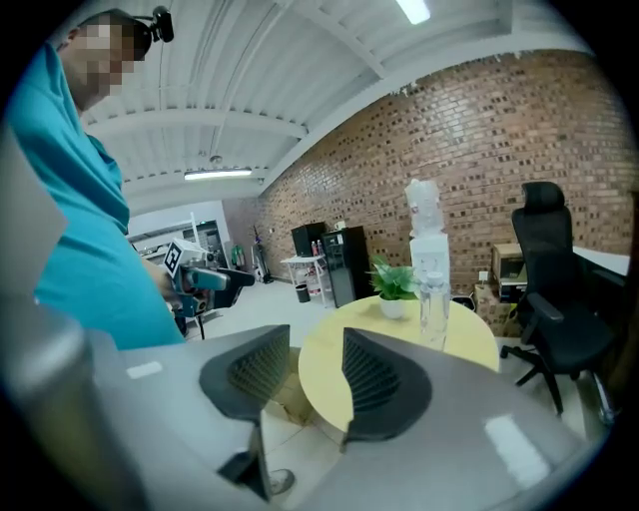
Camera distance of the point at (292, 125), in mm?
The camera sees the point at (292, 125) at a depth of 2132 millimeters.
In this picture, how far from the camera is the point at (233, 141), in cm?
The depth of the point at (233, 141) is 211.4 centimeters.
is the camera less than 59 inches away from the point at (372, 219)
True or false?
False
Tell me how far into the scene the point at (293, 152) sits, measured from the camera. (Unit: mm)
The point at (293, 152) has a depth from the camera of 2677 millimeters.
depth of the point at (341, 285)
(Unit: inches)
In this image, the depth of the point at (341, 285) is roughly 80.8 inches.
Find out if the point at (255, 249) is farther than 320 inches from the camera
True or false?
False
